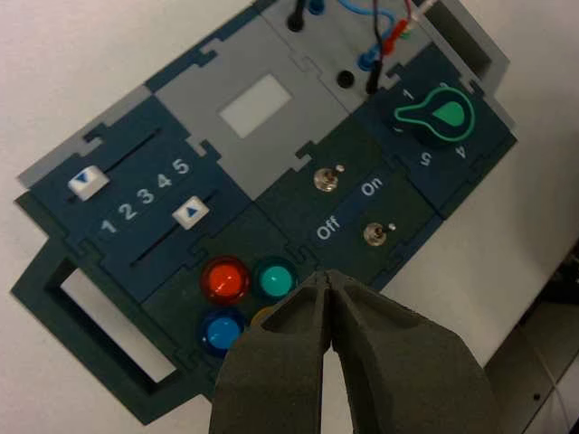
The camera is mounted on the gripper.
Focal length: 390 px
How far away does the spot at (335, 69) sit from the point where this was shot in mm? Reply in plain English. Somewhere near 296 millimeters.
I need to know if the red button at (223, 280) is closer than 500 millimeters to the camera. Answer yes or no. yes
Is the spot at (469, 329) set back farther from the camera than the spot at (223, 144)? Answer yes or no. yes
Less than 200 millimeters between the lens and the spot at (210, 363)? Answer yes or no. no
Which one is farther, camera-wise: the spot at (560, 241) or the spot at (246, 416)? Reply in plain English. I think the spot at (560, 241).
